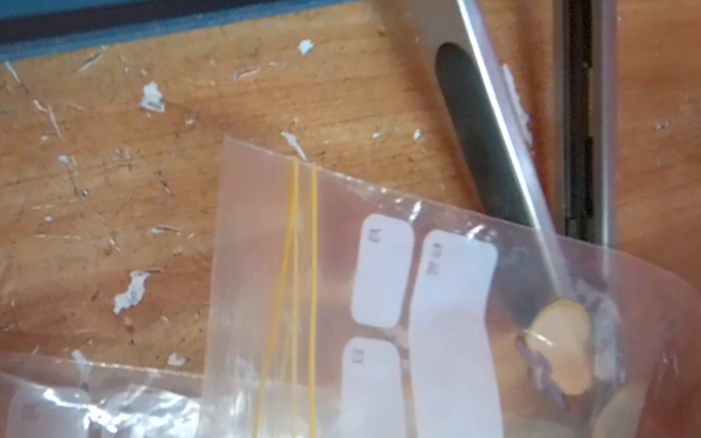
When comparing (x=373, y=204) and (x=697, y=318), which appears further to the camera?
(x=697, y=318)

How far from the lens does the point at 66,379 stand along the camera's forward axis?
116 millimetres

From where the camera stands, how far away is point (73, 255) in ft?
0.395

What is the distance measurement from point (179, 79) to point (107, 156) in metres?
0.027

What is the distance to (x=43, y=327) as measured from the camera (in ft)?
0.375

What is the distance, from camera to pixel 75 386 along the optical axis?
11.7cm

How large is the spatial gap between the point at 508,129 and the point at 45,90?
4.97 inches

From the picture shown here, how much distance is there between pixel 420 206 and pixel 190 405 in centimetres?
9.1

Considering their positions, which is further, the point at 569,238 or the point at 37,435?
the point at 569,238

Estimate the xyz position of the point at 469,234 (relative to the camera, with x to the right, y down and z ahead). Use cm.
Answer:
(3.3, 0.5, 20.1)

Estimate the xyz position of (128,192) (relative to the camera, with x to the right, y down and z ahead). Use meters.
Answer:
(-0.052, -0.006, 0.131)

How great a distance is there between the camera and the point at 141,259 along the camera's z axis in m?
0.132

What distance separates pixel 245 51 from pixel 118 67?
0.118 feet

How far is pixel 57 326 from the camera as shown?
11.7cm

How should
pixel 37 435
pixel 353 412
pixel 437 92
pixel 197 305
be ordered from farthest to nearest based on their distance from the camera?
pixel 437 92, pixel 353 412, pixel 197 305, pixel 37 435

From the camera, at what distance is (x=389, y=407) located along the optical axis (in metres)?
0.176

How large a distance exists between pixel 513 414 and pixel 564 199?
75mm

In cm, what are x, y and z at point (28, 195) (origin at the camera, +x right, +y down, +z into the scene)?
(-6.9, -0.5, 11.4)

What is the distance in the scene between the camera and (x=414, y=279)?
0.186 meters

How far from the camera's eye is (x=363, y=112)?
0.598 ft

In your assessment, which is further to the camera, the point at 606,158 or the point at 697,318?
the point at 697,318

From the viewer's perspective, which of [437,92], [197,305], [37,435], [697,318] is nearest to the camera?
[37,435]

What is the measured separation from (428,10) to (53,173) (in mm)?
108
